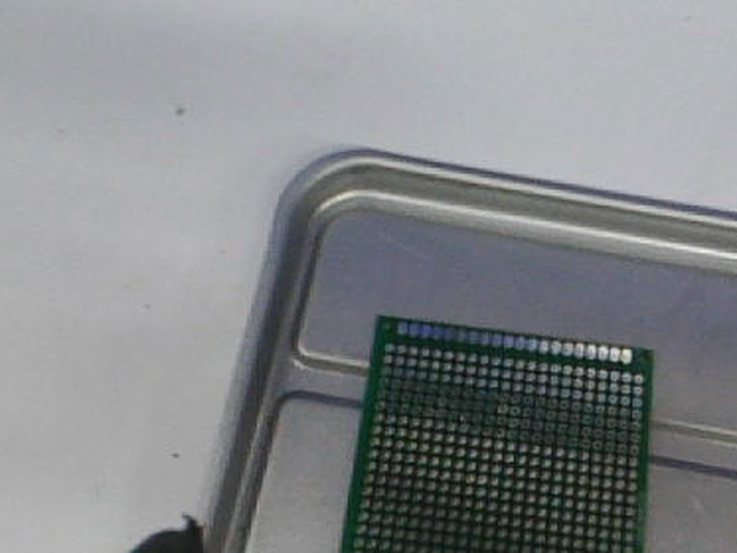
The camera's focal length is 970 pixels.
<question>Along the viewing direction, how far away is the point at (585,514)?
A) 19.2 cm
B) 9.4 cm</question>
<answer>A</answer>
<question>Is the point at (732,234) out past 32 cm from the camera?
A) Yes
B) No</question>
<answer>B</answer>
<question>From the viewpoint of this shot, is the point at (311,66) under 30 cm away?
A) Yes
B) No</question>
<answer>A</answer>
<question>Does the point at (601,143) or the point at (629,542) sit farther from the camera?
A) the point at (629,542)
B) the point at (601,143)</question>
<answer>B</answer>
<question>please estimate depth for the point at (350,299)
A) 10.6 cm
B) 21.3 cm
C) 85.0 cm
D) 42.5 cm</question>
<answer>B</answer>
